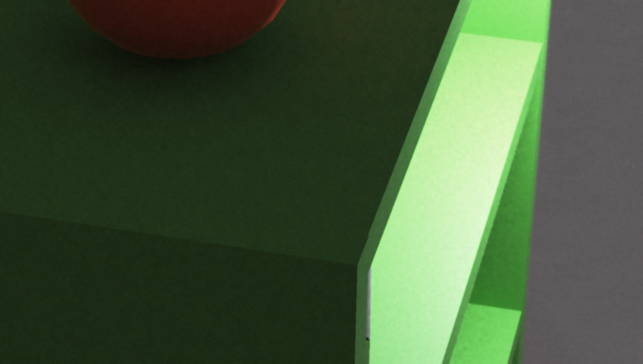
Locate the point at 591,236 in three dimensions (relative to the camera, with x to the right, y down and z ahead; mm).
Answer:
(355, 71, 2881)

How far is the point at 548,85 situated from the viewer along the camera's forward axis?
126.10 inches

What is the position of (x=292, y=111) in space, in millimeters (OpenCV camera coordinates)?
(-9, -21, 660)

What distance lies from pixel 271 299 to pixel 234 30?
0.096 meters

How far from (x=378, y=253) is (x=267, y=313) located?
0.259m

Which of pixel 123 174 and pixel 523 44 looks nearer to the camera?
pixel 123 174

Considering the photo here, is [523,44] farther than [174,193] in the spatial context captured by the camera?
Yes

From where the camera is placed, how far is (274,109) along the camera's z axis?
2.169 feet

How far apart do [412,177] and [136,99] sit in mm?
265

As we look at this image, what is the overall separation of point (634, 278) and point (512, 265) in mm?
1754

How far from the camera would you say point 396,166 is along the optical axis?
63.8cm

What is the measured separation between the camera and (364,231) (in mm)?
608

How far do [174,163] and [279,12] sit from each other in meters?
0.095

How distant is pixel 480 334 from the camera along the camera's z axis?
1076mm

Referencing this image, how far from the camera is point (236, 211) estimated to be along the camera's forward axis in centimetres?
61.5

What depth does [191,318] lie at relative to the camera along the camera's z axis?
61.7cm

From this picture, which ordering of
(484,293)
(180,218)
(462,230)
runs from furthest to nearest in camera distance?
(484,293) → (462,230) → (180,218)

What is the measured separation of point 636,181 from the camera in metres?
2.992

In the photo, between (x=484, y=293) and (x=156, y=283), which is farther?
(x=484, y=293)

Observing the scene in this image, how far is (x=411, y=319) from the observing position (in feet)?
2.722

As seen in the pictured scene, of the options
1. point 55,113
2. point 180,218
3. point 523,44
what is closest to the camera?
point 180,218

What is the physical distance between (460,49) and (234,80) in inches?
13.36

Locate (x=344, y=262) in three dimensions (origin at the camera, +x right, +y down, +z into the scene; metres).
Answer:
(0.006, 0.022, 0.594)
